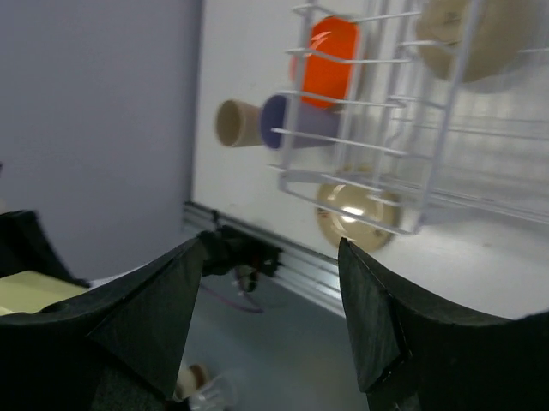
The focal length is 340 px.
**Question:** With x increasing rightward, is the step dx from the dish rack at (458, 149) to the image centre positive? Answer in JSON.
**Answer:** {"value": "no"}

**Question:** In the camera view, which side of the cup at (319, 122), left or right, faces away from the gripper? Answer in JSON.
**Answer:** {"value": "right"}

